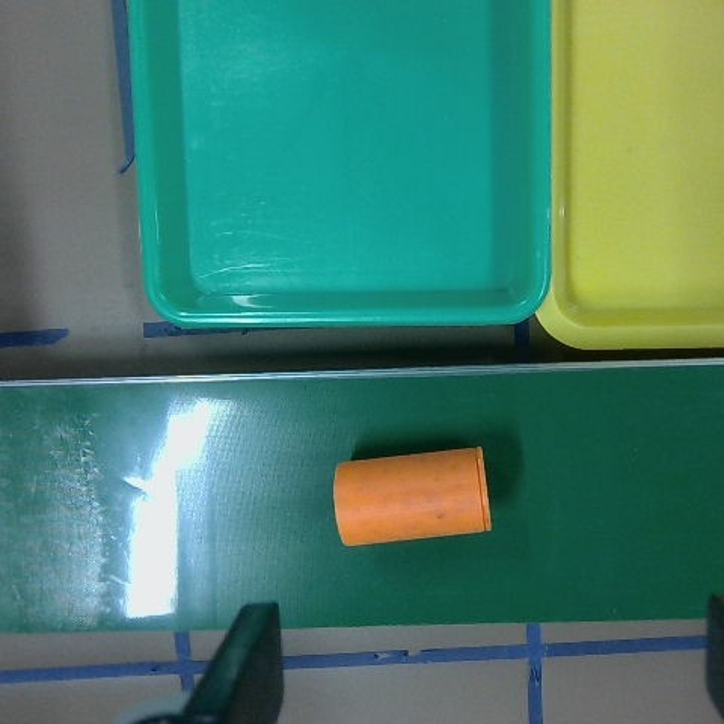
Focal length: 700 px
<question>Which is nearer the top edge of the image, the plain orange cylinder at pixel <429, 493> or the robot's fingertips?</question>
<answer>The plain orange cylinder at pixel <429, 493></answer>
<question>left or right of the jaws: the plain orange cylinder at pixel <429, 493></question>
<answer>Left</answer>
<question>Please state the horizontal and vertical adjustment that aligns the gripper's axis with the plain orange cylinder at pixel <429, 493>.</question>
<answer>Left 1.7 cm, down 3.7 cm</answer>
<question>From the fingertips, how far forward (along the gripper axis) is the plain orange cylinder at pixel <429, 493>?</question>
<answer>Approximately 21.4 cm</answer>
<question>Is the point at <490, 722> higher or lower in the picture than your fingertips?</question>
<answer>Lower</answer>
